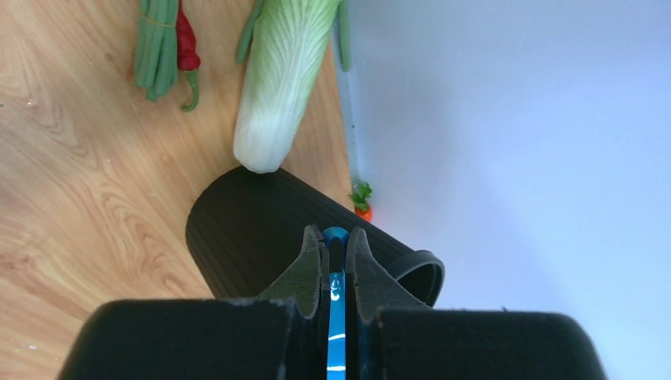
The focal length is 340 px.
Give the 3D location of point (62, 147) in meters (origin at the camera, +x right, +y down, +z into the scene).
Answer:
(-0.260, -0.042, 0.314)

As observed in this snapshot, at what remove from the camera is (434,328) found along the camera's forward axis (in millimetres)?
32

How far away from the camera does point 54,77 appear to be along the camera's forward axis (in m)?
0.29

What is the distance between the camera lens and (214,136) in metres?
0.42

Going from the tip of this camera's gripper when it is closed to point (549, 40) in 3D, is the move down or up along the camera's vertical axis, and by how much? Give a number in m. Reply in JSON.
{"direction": "up", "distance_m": 0.150}

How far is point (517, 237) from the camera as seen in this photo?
46.1 centimetres

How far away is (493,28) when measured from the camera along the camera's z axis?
1.063 ft

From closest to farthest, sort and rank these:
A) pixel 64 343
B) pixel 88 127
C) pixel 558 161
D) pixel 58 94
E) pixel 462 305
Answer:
1. pixel 58 94
2. pixel 88 127
3. pixel 558 161
4. pixel 64 343
5. pixel 462 305

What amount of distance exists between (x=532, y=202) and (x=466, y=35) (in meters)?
0.21

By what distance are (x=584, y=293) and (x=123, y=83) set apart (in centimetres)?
57.7

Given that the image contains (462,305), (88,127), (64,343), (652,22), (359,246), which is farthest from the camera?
(462,305)

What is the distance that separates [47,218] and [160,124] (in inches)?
5.56

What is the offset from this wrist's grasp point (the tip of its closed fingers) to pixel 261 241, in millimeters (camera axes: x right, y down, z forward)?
(-83, 34, 212)

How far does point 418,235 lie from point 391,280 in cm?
58.6

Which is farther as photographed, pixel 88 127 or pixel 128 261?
pixel 128 261

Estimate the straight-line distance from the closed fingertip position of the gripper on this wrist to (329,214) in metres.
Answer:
0.24

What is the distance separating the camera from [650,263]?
1.139 ft

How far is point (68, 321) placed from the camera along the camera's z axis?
1.316 ft

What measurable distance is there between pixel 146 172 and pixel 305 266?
0.35 metres

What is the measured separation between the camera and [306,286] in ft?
0.27

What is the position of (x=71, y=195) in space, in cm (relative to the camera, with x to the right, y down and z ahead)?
(-27.1, 0.3, 33.9)

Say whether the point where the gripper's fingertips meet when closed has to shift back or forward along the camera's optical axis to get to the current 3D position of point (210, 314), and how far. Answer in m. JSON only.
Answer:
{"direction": "back", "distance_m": 0.117}

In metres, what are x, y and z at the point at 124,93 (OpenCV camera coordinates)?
(-0.210, -0.097, 0.327)

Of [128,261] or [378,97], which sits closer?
[128,261]

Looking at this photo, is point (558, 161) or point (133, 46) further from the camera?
point (558, 161)

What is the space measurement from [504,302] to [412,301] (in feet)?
1.91

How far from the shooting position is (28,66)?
27.2 centimetres
